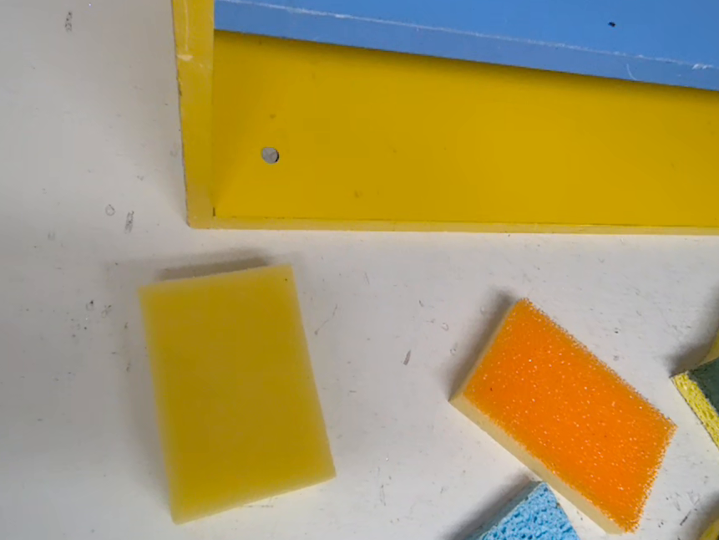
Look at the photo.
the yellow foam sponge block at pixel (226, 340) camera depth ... 26cm
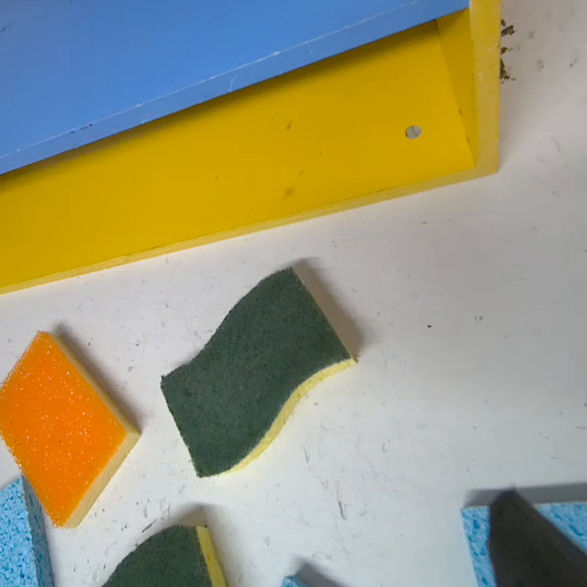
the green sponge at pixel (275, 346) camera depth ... 30cm
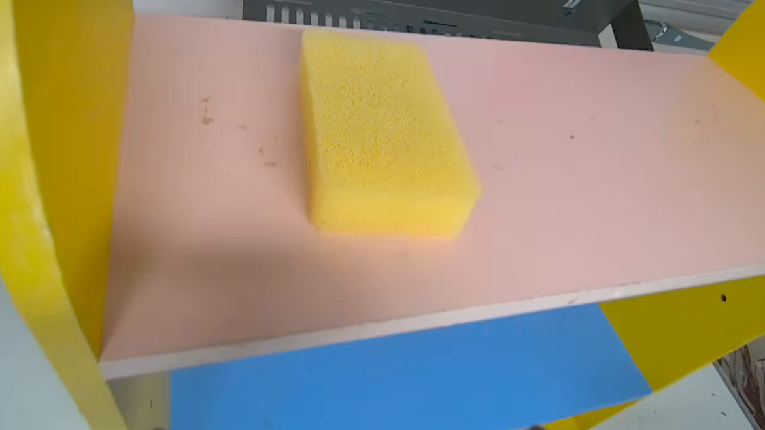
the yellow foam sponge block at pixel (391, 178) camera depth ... 18cm
